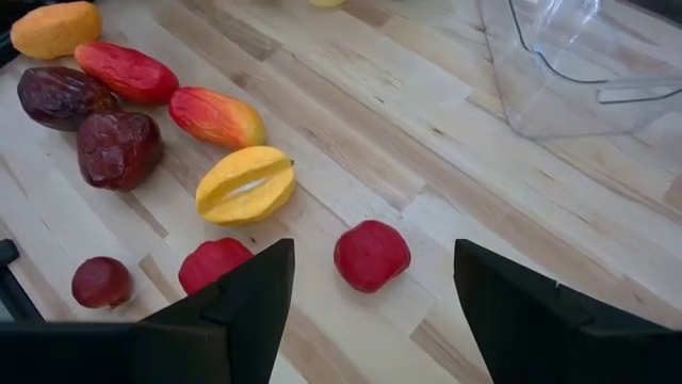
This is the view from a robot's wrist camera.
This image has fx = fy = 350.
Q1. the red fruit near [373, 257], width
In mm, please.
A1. roughly 60 millimetres

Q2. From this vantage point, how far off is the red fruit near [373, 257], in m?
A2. Around 0.285 metres.

